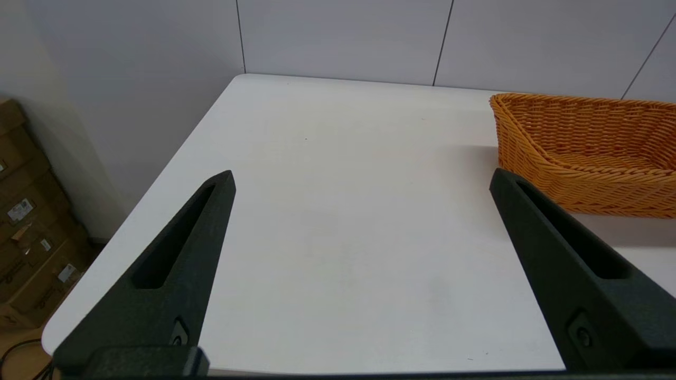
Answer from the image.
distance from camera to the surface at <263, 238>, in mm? About 369 millimetres.
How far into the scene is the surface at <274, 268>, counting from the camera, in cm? Approximately 33.9 centimetres.
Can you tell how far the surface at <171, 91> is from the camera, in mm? Approximately 752 millimetres.
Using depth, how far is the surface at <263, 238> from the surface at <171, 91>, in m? Close to 0.559 metres.
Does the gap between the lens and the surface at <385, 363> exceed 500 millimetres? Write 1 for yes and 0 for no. 0
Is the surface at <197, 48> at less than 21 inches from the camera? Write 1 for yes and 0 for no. 0
